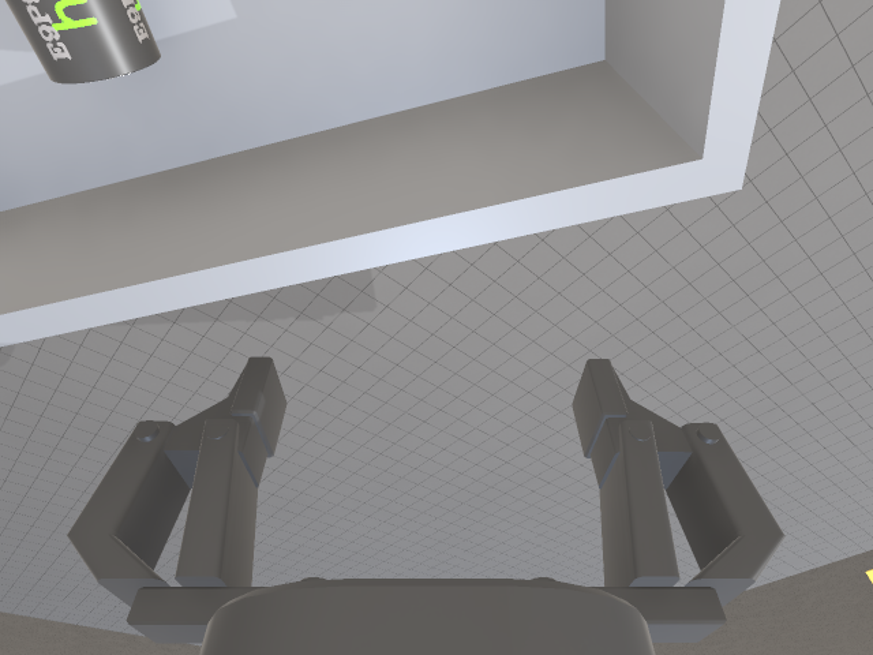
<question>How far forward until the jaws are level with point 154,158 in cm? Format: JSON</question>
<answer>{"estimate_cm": 3.6}</answer>
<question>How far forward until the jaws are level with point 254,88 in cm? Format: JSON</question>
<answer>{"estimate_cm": 3.8}</answer>
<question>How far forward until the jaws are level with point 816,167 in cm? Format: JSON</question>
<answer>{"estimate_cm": 4.5}</answer>
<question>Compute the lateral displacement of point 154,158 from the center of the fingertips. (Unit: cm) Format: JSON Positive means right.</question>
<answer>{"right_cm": -6.9}</answer>
